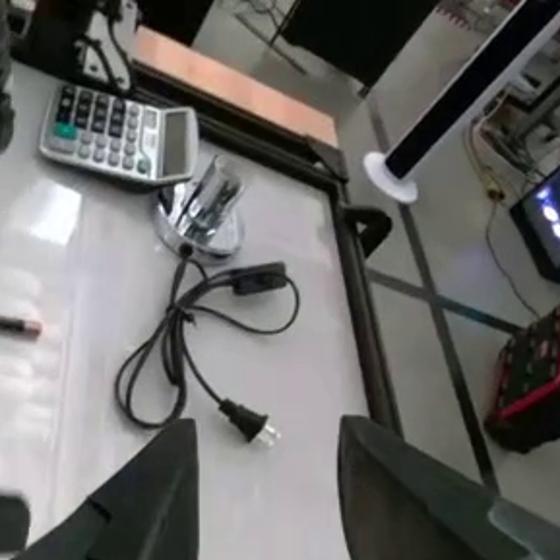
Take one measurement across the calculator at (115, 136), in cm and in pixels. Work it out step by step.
Actual span: about 14.5 cm
Edge pixels: (44, 122), (196, 153)
Span in pixels = sqrt((196 - 44)^2 + (153 - 122)^2) = 155 px
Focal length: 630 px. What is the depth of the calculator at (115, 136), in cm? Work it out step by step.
Depth = focal length * actual span / span in pixels = 630 * 14.5 / 155 = 58.9 cm
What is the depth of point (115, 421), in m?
0.46
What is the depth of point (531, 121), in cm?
370.1
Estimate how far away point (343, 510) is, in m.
0.10
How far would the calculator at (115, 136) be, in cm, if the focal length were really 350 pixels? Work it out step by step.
Depth = focal length * actual span / span in pixels = 350 * 14.5 / 155 = 32.7 cm
